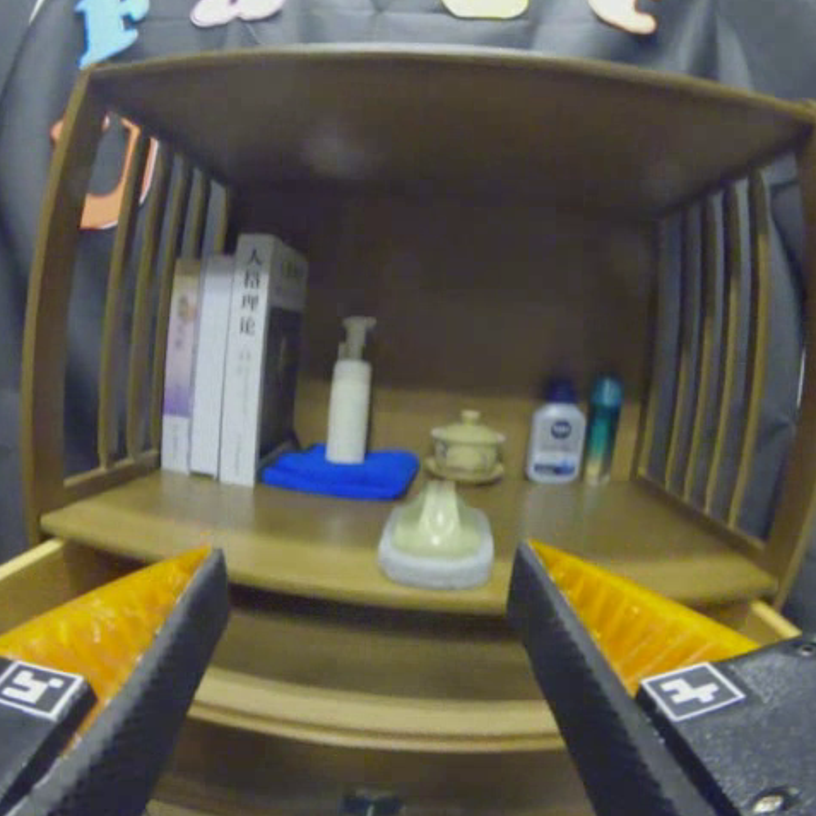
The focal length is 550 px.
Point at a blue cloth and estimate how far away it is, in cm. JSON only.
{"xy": [375, 481], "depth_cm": 50.6}
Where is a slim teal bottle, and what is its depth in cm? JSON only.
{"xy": [604, 413], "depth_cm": 60.2}
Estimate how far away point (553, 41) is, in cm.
107.0
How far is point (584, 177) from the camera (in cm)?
51.9
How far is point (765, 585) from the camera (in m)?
0.269
